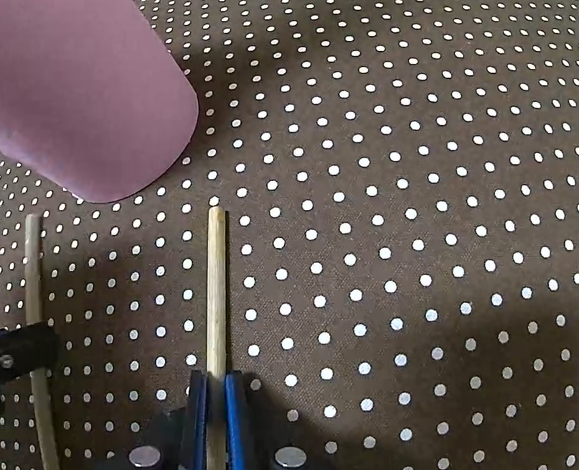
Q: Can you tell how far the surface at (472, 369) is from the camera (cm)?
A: The distance from the camera to the surface at (472, 369) is 10.3 centimetres.
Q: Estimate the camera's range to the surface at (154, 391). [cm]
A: From where the picture was taken, the surface at (154, 391) is about 12.0 centimetres away.
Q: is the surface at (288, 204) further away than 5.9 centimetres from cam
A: Yes
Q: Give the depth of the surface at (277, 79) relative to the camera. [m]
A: The depth of the surface at (277, 79) is 0.162 metres.
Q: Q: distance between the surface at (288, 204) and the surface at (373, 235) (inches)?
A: The distance separating the surface at (288, 204) and the surface at (373, 235) is roughly 1.3 inches.
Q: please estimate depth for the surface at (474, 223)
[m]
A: Relative to the camera, the surface at (474, 223) sits at a depth of 0.120 metres.
